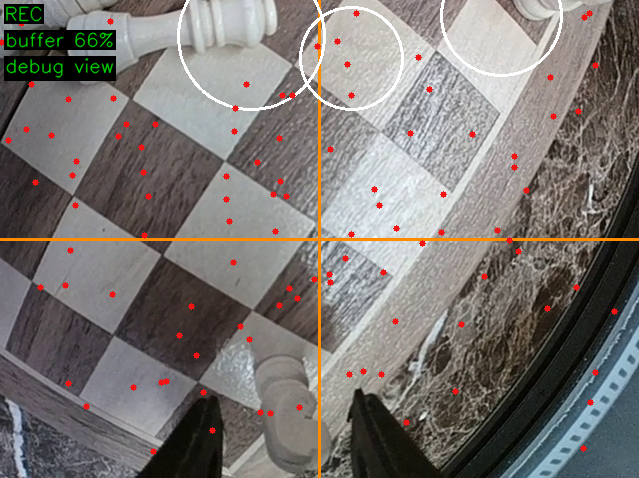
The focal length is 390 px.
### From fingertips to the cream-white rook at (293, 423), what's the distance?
0.007 metres

